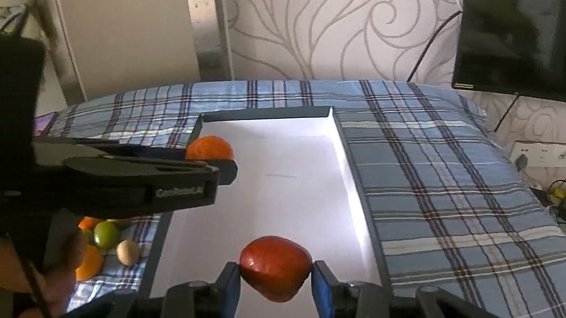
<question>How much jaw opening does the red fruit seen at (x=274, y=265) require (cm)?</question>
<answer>About 2.9cm, judging by the image.</answer>
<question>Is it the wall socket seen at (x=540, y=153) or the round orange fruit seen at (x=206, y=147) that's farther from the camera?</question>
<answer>I'd go with the wall socket.</answer>
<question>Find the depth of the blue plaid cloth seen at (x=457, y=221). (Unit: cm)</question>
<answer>The blue plaid cloth seen at (x=457, y=221) sits about 30.6cm away.</answer>
